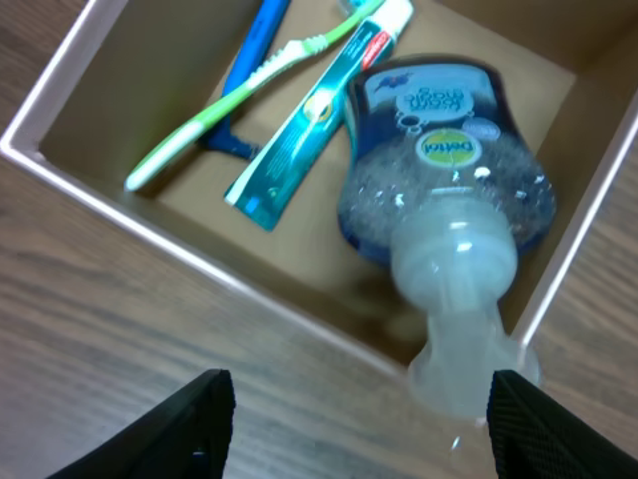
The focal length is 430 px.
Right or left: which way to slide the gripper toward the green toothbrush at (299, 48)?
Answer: Left.
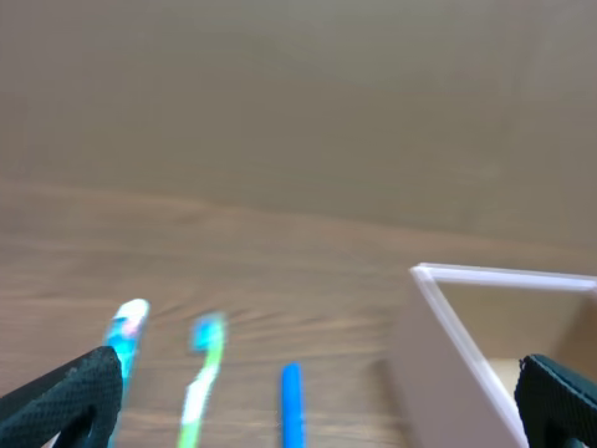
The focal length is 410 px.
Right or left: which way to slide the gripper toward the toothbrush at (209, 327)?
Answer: Left.
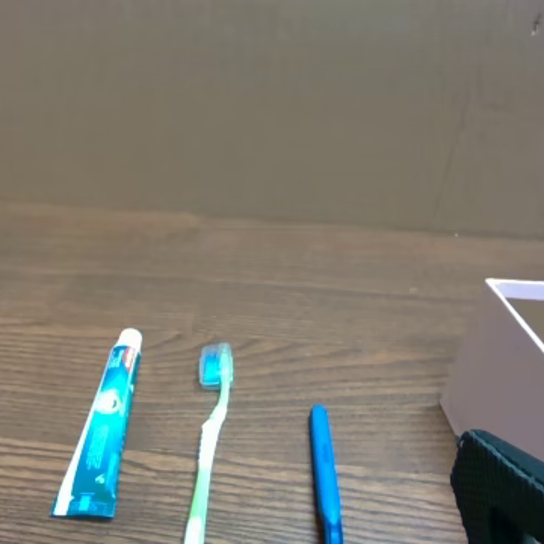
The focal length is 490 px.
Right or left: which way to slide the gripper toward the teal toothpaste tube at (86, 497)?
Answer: Left.
